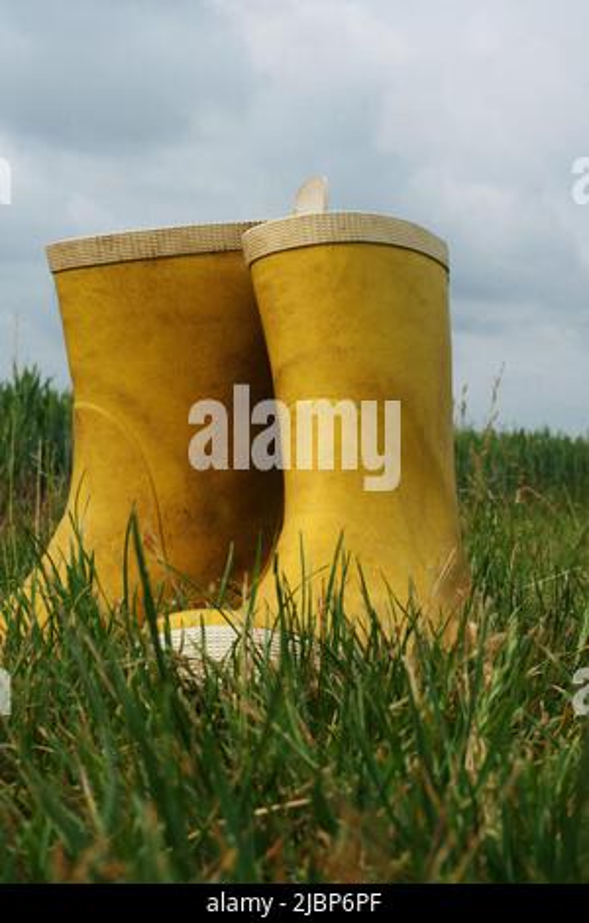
[request] Determine the length of the boot cuff at pixel (146, 244). Measure in centimeters. Round it.
[reply] 11 centimeters.
[request] what is distance between the yellow rubber boot at pixel (362, 354) and the boot cuff at pixel (146, 244)
Measure in centimeters. Round it.
[reply] 15 centimeters.
